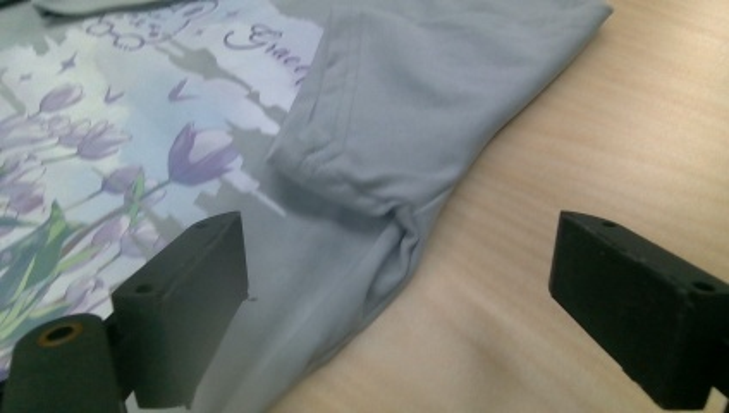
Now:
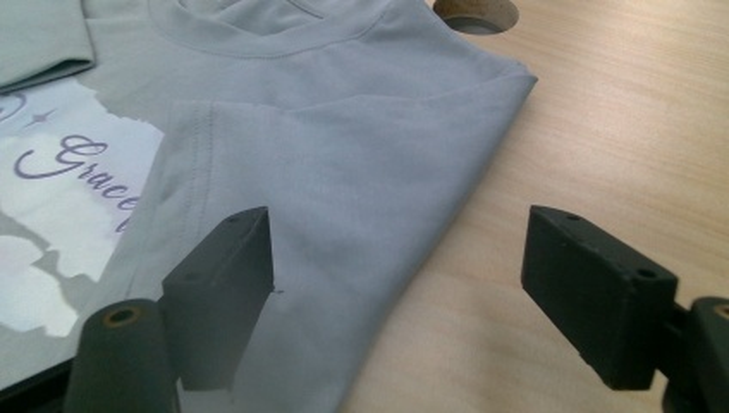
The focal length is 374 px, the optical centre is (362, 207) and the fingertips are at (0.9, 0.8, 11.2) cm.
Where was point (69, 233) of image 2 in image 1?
[264, 82]
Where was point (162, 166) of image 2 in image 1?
[326, 47]
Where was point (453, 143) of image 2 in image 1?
[540, 47]
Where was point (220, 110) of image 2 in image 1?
[367, 14]
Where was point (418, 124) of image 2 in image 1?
[514, 34]
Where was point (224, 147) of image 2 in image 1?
[370, 38]
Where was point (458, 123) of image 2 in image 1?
[545, 34]
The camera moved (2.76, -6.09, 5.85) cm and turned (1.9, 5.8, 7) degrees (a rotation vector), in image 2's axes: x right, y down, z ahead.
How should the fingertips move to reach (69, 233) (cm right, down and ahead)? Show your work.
Match in image 1: (264, 82)
Lens distortion: small
Without the rotation = (264, 82) rotated by (-1.9, -5.8, -7) degrees = (209, 107)
Disparity in x = 209 − 69 = 140 px
Pixels from centre = 209 − 362 = -153 px
Depth = (focal length × move right − pixels from centre × move ahead) / disparity = (374 × 2.76 − (-153) × 5.85) / 140 = (1032.24 − (-895.05)) / 140 = 1927.29 / 140 = 13.8 cm
Right of the camera ≈ -11.0 cm
Down from the camera ≈ 1.0 cm
From the fingertips = (right, down, depth) − fingertips = (-11.0, 1.0, 13.8) − (0.9, 0.8, 11.2) = (-11.9, 0.2, 2.6) cm
Between the fingers? no
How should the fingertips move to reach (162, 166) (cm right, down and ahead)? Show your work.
Match in image 1: (326, 47)
Lens distortion: small
Without the rotation = (326, 47) rotated by (-1.9, -5.8, -7) degrees = (269, 67)
Disparity in x = 269 − 162 = 107 px
Pixels from centre = 269 − 362 = -93 px
Depth = (focal length × move right − pixels from centre × move ahead) / disparity = (374 × 2.76 − (-93) × 5.85) / 107 = (1032.24 − (-544.05)) / 107 = 1576.29 / 107 = 14.7 cm
Right of the camera = (x − centre x) × depth / focal length = (162 − 362) × 14.7 / 374 = -7.9 cm
Down from the camera = (y − centre y) × depth / focal length = (166 − 207) × 14.7 / 374 = -1.6 cm
From the fingertips = (right, down, depth) − fingertips = (-7.9, -1.6, 14.7) − (0.9, 0.8, 11.2) = (-8.8, -2.4, 3.5) cm
Between the fingers? no
